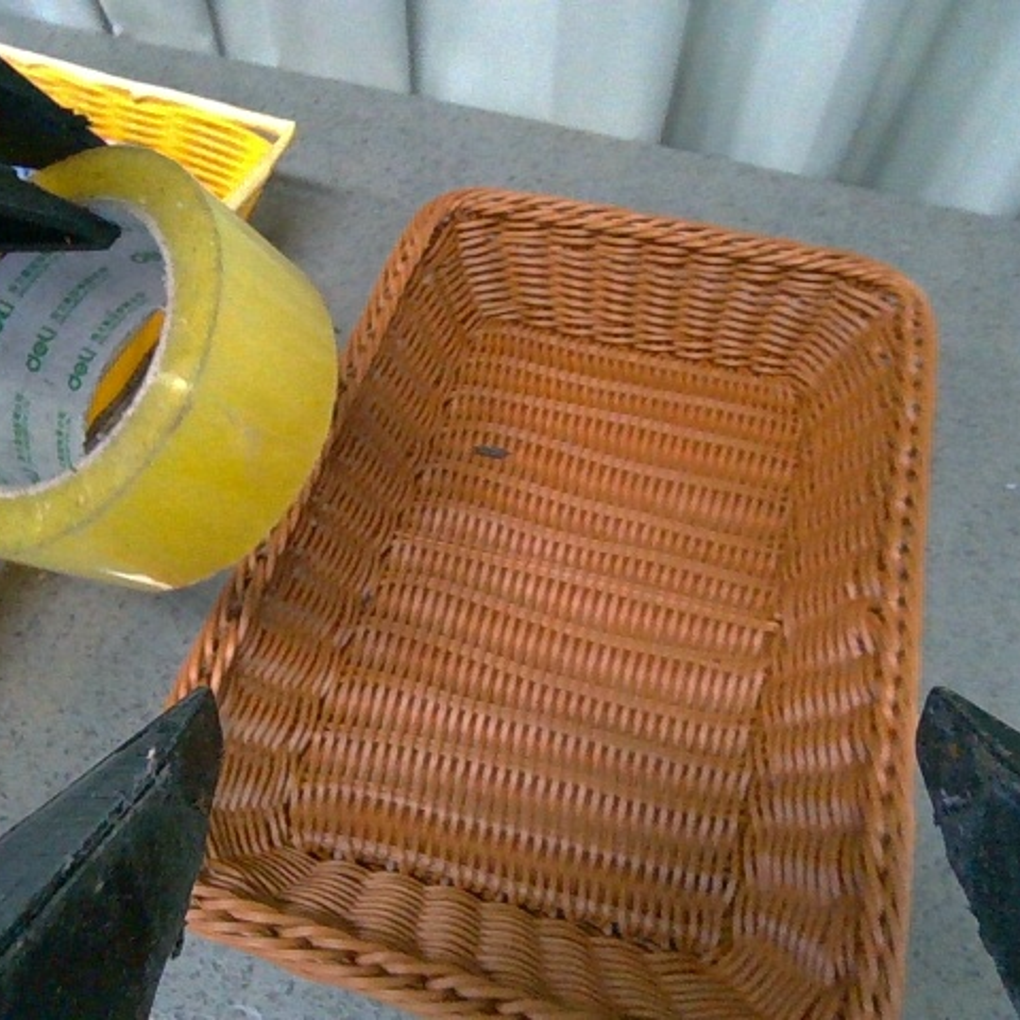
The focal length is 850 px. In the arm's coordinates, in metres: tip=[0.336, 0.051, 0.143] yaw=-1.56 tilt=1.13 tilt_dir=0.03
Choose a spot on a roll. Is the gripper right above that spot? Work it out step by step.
Roll: at (26, 402)
Where the gripper would land: (516, 950)
Offset right in the picture ≈ -0.144 m
Offset up in the picture ≈ 0.126 m
Picture right, in the arm's axes = (cos(yaw), sin(yaw)) = (cos(-1.56), sin(-1.56)) = (0.011, -1.000)
Picture up, in the arm's axes = (-sin(yaw), cos(yaw)) = (1.000, 0.011)
Move = offset right × picture right + offset up × picture up = -0.144 × (0.011, -1.000) + 0.126 × (1.000, 0.011) = (0.124, 0.145) m
Goal = tip + move = (0.336, 0.051) + (0.124, 0.145) = (0.460, 0.196) m
Distance to move = √(0.124² + 0.145²) = 0.191 m
Lined up (within 0.02 m)? 0.191 ≥ 0.02, so no
